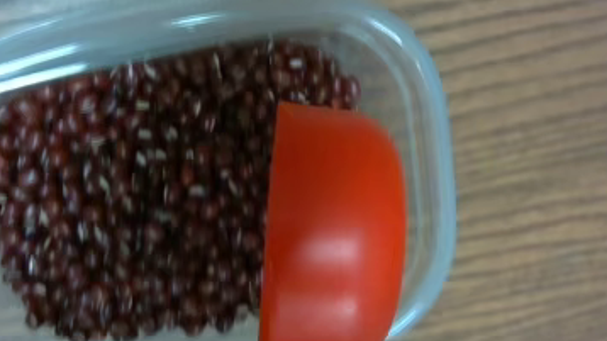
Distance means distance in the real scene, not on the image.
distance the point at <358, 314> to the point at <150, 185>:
9.6 centimetres
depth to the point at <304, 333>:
10.7 centimetres
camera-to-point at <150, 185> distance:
17.8 centimetres
